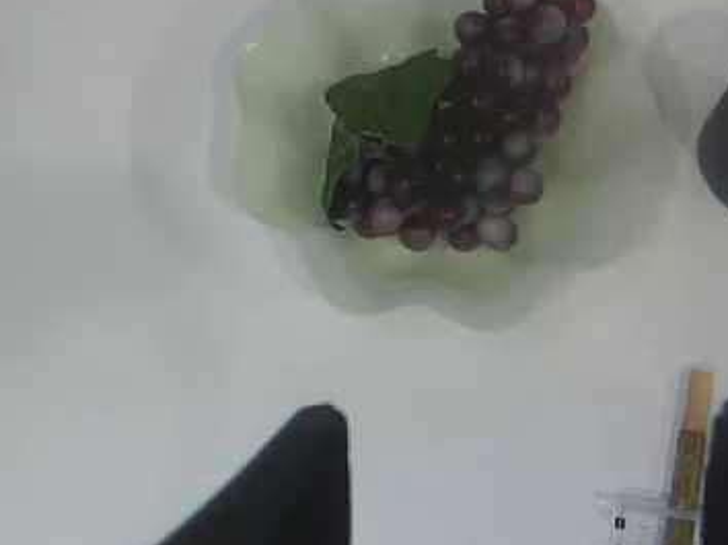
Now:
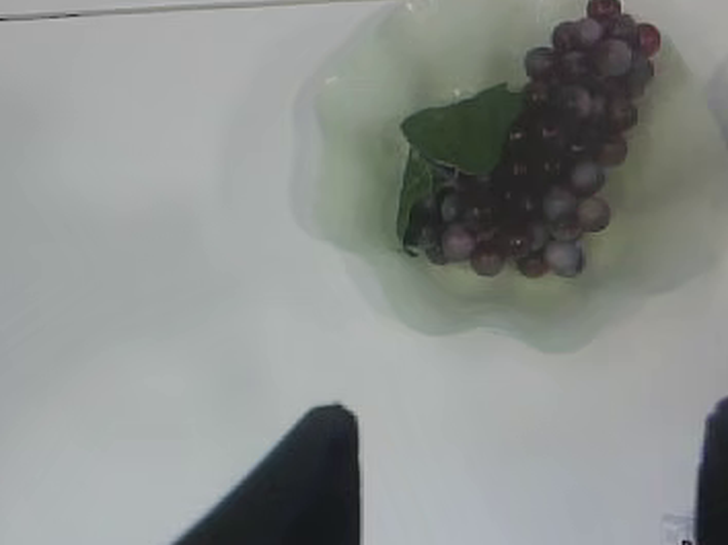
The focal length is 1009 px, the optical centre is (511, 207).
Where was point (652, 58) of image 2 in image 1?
[587, 24]
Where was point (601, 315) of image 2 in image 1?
[535, 290]
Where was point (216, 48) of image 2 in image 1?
[128, 9]
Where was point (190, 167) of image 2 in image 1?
[100, 137]
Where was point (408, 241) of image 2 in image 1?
[333, 215]
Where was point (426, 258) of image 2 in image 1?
[353, 231]
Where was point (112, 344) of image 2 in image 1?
[17, 325]
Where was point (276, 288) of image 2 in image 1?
[194, 265]
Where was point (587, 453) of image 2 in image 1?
[520, 431]
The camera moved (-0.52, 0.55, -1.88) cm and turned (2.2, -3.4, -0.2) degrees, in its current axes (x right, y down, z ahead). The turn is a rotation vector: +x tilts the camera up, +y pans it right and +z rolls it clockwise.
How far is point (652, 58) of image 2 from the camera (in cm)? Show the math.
Same point in image 1: (587, 24)
Lens distortion: small
Without the rotation = (587, 24) rotated by (-2.2, 3.4, 0.2) degrees = (647, 63)
Parallax in x = 647 - 652 = -5 px, too small to triangulate
Estimated depth ≈ 56.3 cm
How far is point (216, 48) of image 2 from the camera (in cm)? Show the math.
Same point in image 1: (128, 9)
Lens distortion: small
Without the rotation = (128, 9) rotated by (-2.2, 3.4, 0.2) degrees = (198, 51)
Parallax in x = 198 - 216 = -18 px
Pixels from centre = 198 - 511 = -313 px
Depth = (focal length × move right - pixels from centre × move ahead) / parallax = (1009 × (-0.52) - (-313) × (-1.88)) / (-18) = (-524.68 - 588.44) / (-18) = -1113.12 / (-18) = 61.8 cm
